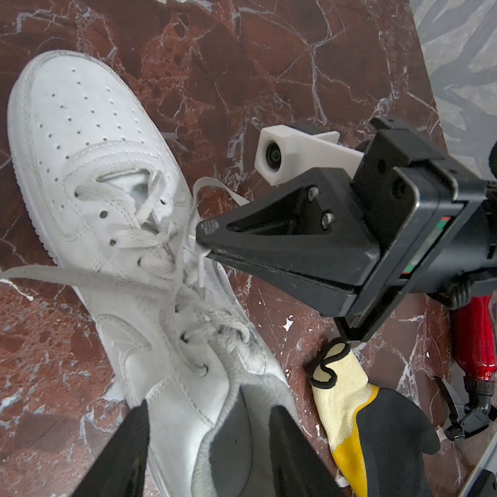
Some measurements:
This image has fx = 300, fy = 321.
Operator: What side-to-side motion aligns the claw with the white sneaker at (100, 178) (mm)? Number only. Use signs: + is right.
Robot: -50
Operator: If the gripper moves 40 millimeters in the direction it points, is it still short of the white sneaker at (100, 178), or not?
Robot: yes
